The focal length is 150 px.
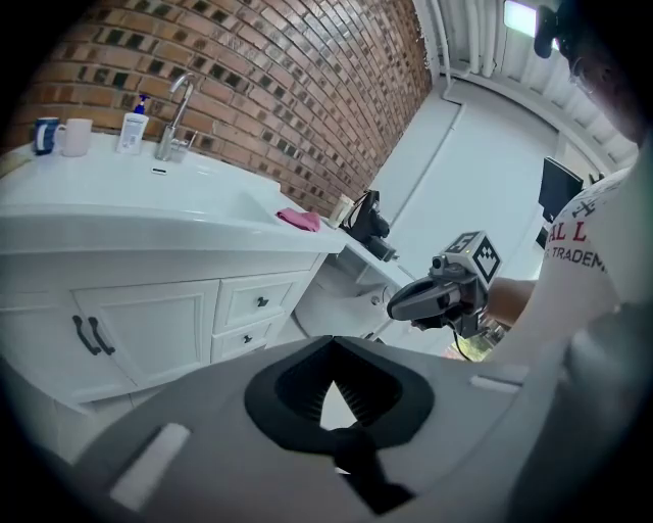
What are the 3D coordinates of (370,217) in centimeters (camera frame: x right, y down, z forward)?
(26.3, -25.2, 93.1)

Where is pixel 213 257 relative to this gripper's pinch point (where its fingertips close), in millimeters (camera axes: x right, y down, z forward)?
(-229, -52, 146)

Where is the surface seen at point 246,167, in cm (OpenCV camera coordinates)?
(-38.7, -42.4, 61.2)

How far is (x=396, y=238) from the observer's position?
1278mm

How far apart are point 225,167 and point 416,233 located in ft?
4.490

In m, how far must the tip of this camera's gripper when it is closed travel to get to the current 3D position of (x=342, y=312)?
0.805

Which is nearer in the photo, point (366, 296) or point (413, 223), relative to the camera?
point (366, 296)

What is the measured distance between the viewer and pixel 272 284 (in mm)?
441

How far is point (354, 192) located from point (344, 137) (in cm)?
52.2

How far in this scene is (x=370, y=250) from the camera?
91.1 centimetres

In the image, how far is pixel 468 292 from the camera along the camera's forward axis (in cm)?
16.6

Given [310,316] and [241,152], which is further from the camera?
[310,316]

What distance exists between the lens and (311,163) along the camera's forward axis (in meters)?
0.854

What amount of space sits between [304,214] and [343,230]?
56.2 cm

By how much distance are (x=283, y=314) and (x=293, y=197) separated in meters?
0.686

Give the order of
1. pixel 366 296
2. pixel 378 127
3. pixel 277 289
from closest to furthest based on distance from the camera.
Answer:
pixel 277 289
pixel 366 296
pixel 378 127

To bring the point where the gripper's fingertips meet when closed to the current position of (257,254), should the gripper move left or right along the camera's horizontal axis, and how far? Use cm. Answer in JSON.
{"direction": "left", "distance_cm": 17.3}

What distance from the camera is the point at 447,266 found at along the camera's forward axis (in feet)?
0.689

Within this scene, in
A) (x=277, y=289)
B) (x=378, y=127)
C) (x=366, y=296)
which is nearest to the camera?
(x=277, y=289)

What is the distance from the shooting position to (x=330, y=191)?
1108 mm

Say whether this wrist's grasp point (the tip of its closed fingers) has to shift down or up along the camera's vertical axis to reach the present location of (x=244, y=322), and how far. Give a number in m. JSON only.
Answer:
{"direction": "down", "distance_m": 0.156}

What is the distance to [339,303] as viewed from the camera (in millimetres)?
874

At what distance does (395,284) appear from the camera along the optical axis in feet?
2.152

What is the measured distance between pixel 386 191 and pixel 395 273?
904mm

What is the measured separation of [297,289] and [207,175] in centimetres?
56.7

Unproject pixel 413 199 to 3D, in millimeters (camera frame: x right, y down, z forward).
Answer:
(750, -510, 1218)

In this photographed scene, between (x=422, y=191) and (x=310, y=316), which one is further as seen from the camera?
(x=422, y=191)
